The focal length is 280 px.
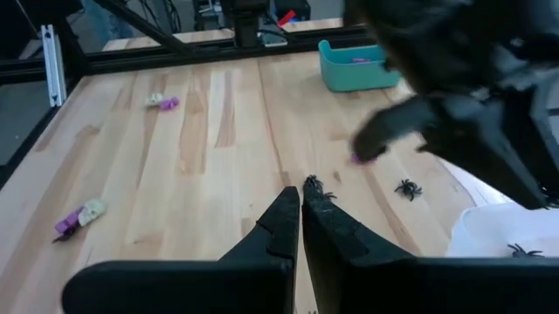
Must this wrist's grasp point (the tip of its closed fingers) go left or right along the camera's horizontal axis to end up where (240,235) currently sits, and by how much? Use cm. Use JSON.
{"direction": "left", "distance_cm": 5.1}

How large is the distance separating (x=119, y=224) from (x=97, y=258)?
42 mm

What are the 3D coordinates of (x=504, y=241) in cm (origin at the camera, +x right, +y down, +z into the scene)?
(23.3, 8.8, 28.7)

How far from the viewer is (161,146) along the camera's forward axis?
0.425 meters

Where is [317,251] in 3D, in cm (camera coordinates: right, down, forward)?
(1.2, 2.8, 8.2)

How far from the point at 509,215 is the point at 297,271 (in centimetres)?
20.8

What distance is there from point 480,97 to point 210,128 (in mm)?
362

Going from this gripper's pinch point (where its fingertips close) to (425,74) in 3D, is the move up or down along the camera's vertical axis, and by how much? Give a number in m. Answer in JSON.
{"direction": "up", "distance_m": 0.070}

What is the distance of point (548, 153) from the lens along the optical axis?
18.1 cm

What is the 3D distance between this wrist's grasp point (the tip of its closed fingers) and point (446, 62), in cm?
13.9

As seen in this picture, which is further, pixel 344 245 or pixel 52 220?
pixel 52 220

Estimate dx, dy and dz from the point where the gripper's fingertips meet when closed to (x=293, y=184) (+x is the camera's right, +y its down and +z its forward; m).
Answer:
(0.009, 0.019, 0.252)

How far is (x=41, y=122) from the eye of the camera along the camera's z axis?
1.573 ft

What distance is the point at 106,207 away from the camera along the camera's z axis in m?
0.347

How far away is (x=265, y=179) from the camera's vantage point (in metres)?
0.370

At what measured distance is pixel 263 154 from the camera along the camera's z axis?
1.321 feet

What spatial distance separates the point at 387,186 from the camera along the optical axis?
1.157 feet

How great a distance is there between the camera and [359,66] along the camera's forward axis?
46.6 centimetres

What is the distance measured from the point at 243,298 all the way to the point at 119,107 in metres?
0.557

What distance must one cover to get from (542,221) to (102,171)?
523mm

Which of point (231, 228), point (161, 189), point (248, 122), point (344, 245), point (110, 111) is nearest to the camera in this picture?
point (344, 245)

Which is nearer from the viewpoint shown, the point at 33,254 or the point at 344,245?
the point at 344,245

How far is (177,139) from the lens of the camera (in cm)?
43.5

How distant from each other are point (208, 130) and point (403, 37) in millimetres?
328

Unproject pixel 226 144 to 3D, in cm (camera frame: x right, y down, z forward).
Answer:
(-7.5, -1.6, 42.1)

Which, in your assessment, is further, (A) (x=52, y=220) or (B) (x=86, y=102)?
(B) (x=86, y=102)

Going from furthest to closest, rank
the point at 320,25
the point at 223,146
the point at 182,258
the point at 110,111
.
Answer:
the point at 320,25 → the point at 110,111 → the point at 223,146 → the point at 182,258
